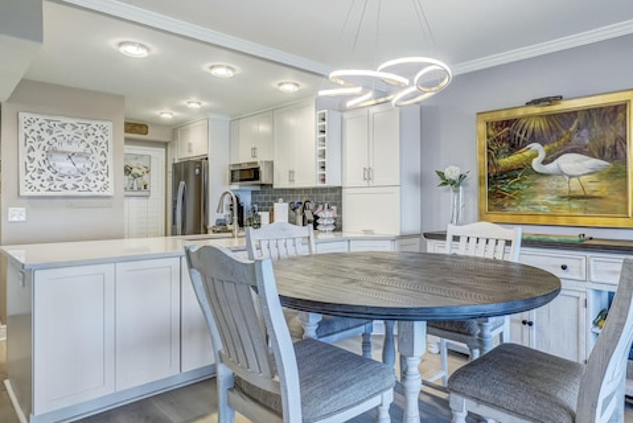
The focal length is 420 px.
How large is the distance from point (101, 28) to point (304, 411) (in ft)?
8.40

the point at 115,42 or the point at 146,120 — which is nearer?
the point at 115,42

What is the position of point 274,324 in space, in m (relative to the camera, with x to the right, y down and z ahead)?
(-0.11, 0.31, 1.19)

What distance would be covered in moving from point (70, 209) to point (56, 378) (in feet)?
6.74

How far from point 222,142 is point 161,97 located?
1.12m

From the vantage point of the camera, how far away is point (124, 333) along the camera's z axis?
2567 mm

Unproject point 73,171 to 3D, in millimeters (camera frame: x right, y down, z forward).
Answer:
(-2188, -370, 3965)

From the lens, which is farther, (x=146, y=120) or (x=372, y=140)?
(x=146, y=120)

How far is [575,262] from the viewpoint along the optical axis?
2.53 metres

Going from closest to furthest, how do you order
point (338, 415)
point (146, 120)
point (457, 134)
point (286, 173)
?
point (338, 415) → point (457, 134) → point (286, 173) → point (146, 120)

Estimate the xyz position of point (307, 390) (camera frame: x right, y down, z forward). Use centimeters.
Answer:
(-3, 56, 134)

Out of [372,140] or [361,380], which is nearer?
[361,380]

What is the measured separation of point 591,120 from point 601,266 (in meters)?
1.04

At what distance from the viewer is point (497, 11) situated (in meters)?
2.49

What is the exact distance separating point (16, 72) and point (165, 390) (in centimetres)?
224

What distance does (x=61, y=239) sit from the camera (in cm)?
395

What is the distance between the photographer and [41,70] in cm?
349

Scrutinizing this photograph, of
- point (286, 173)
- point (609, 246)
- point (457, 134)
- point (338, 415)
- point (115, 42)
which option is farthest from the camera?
point (286, 173)

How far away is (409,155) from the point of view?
3.72 m

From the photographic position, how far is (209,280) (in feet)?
4.56

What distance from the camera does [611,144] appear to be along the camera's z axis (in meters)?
2.71

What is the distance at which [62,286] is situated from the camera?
2349 millimetres

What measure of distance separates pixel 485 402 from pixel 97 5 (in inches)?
107
